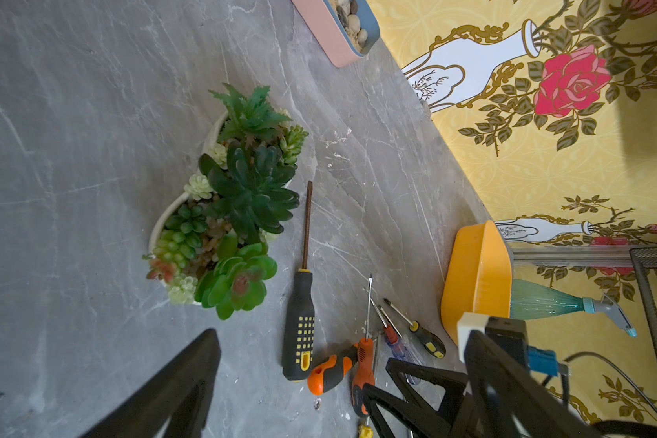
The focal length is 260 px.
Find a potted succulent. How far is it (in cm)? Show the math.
Position in the image: (214, 230)
Endpoints: (192, 303), (273, 109)
Size in the image = sqrt((273 - 192)**2 + (303 - 109)**2) = 210 px
Physical size ~ 15.4 cm
Distance from the camera = focal length * physical size / size in the image = 260 * 15.4 / 210 = 19.1 cm
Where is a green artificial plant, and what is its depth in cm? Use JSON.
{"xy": [230, 289], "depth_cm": 18.0}
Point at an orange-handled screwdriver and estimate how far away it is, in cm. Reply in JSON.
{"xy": [364, 347], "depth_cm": 31.4}
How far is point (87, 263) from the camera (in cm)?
17.8
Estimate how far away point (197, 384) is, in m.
0.084
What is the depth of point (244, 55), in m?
0.285
